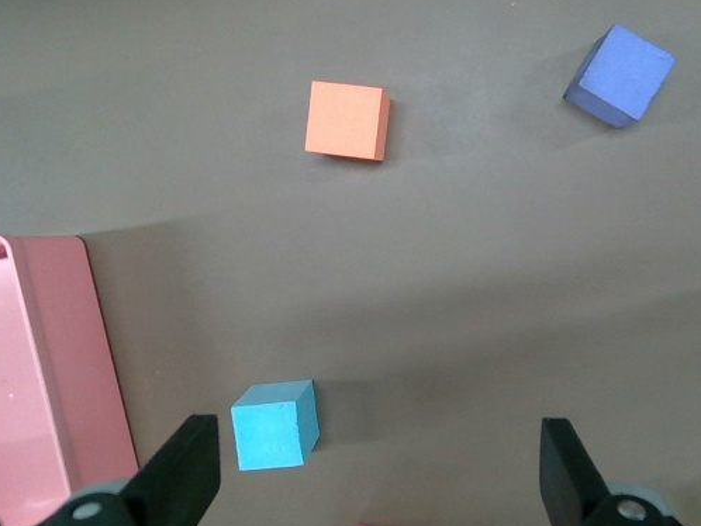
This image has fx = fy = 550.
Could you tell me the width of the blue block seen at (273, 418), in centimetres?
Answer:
7.7 centimetres
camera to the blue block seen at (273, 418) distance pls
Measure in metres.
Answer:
0.483 metres
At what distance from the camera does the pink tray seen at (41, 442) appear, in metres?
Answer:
0.556 metres
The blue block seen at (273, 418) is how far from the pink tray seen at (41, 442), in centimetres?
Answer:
27.4 centimetres
